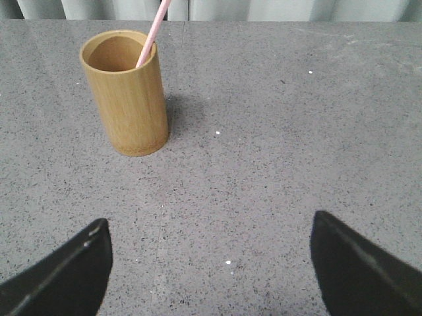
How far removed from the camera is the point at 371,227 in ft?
1.139

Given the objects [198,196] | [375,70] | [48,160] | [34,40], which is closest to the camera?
[198,196]

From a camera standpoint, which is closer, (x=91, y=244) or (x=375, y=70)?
(x=91, y=244)

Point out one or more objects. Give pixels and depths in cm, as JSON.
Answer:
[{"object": "pale pink chopstick", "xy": [152, 33], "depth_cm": 33.6}, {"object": "yellow-brown bamboo holder", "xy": [127, 92], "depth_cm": 32.6}]

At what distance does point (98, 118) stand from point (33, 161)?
9.9 centimetres

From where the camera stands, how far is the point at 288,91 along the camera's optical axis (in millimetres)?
495

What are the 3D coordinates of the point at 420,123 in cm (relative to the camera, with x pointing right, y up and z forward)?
(29.2, 3.7, 45.2)

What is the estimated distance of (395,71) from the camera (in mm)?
530

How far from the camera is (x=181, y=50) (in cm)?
56.3

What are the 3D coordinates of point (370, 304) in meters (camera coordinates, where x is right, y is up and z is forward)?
(0.038, -0.036, 0.077)

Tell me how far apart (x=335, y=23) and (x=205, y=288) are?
55.1 cm

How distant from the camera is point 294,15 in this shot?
63.6 centimetres

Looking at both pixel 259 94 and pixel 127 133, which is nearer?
pixel 127 133

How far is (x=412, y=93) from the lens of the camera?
0.495 meters

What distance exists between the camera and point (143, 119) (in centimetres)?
36.0

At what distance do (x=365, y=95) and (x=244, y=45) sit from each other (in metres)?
0.217

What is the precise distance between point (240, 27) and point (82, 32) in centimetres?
29.2

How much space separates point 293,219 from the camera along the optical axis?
1.158 feet
